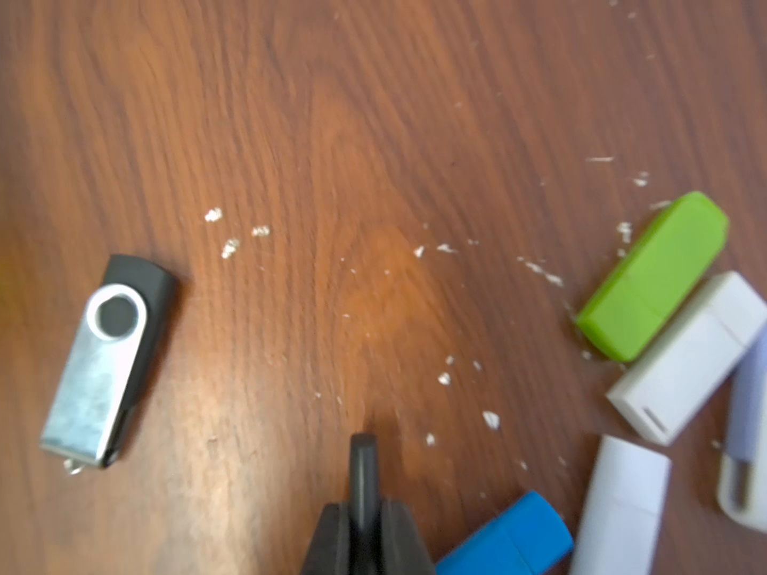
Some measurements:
### how far is the brown wooden desk at pixel <319, 165> from the white capped drive at pixel <691, 360> in real life
1) 129 centimetres
2) 13 centimetres
3) 60 centimetres
4) 28 centimetres
2)

### The white capped drive at pixel <691, 360> length?
1) 4 centimetres
2) 8 centimetres
3) 6 centimetres
3)

### need distance the blue drive at pixel <502, 558> to the lime-green drive at pixel <652, 277>
1) 3 centimetres
2) 9 centimetres
3) 1 centimetre
4) 5 centimetres
2)

